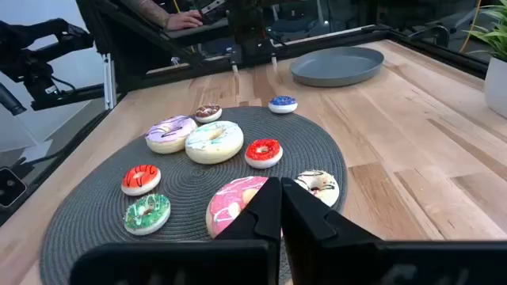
[request] Depth from the camera, the lilac donut at column 168, row 134 as reference: is the pink-frosted donut at column 230, row 201 closer or farther?
A. farther B. closer
[reply] B
[request] Is it more than 40 centimetres in a straight line from the gripper's fingertips to the white donut at column 214, row 143?
A. No B. Yes
[reply] A
[request] Along the image's horizontal axis, which side of the jaws does the lilac donut at column 168, row 134 fall on?
A. right B. left
[reply] B
[request] To avoid the pink-frosted donut at column 230, row 201, does the gripper need to move down or up in the image?
A. down B. up
[reply] B
[request] Moving right, would the gripper be retreating from the pink-frosted donut at column 230, row 201?
A. No B. Yes
[reply] B
[request] On screen, must the pink-frosted donut at column 230, row 201 move down or up to reach the lilac donut at column 168, row 134?
A. up B. down
[reply] A
